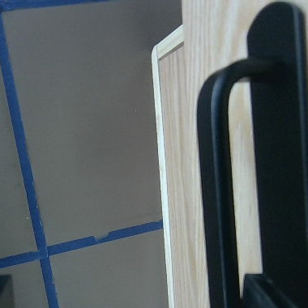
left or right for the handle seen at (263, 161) right
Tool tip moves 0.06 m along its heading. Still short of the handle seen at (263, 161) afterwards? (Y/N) N
